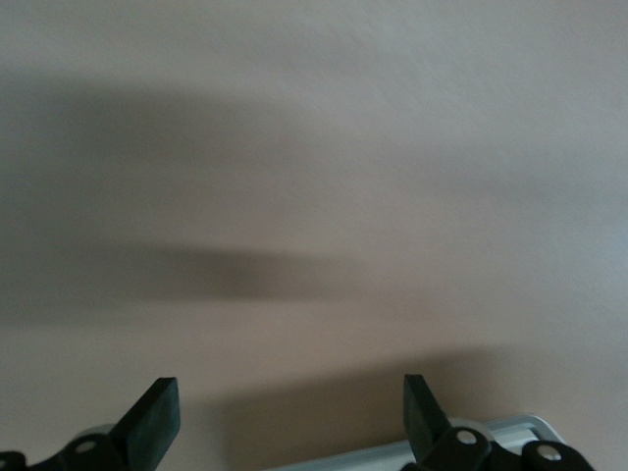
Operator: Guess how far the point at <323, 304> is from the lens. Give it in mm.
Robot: 275mm
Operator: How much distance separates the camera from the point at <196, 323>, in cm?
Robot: 26.5cm
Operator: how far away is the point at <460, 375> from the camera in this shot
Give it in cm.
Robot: 32.2cm
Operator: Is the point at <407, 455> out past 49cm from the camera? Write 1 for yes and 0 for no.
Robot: 0
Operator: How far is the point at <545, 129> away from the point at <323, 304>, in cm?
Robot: 19.2cm
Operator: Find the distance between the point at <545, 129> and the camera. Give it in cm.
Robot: 25.1cm
